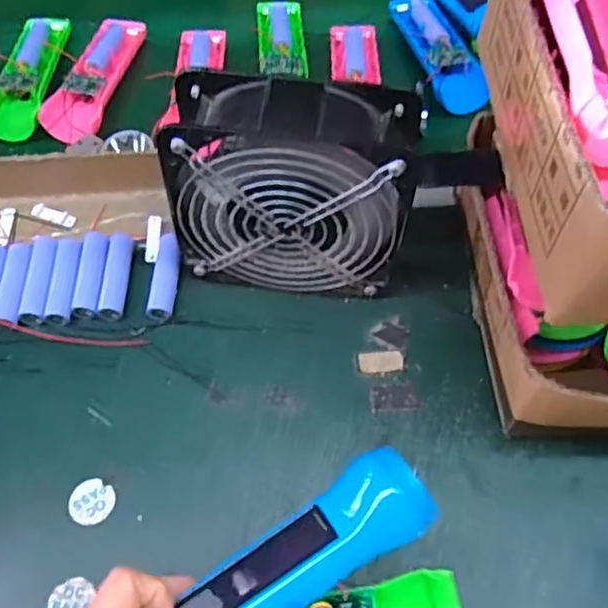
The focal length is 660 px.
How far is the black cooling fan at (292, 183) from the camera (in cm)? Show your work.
Edge pixels: (163, 181), (416, 181)
True size ≈ 16.5 cm
Size in pixels = 416 - 163 = 253 px
Distance from the camera = focal length × true size / size in pixels = 660 × 16.5 / 253 = 43.0 cm
